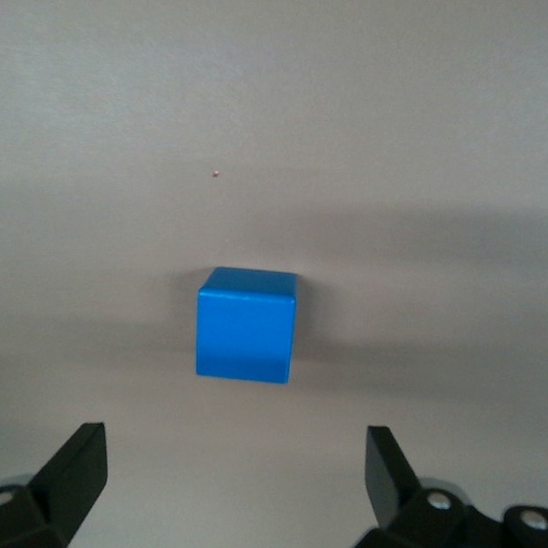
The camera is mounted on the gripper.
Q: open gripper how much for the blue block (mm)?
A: 50 mm
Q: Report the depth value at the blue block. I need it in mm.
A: 228 mm
